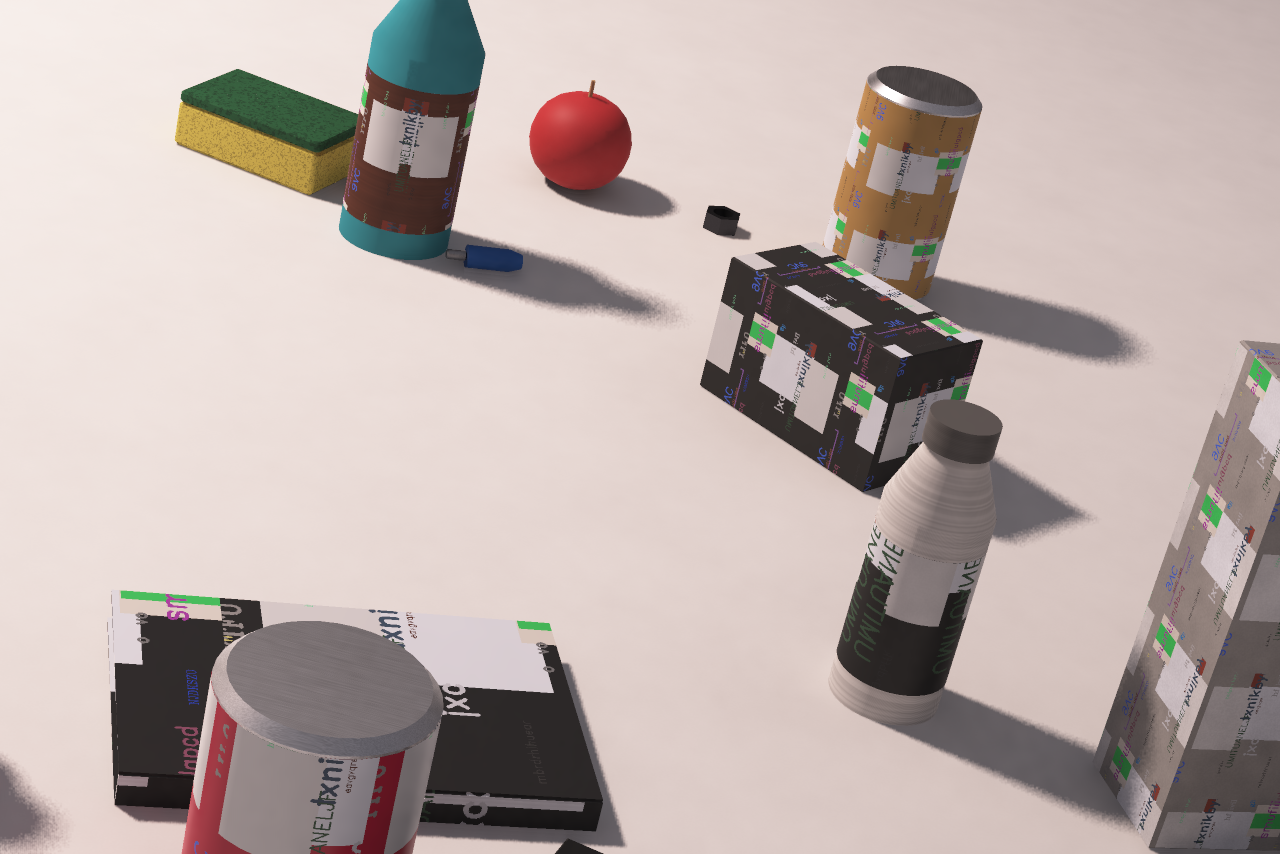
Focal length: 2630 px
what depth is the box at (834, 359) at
1.3 m
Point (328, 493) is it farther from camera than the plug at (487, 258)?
no
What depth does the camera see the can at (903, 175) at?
1.5 m
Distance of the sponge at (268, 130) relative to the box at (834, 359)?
0.4 m
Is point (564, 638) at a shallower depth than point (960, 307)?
yes
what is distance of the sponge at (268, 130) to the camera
1.4 m
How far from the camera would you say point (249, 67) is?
1.6 m
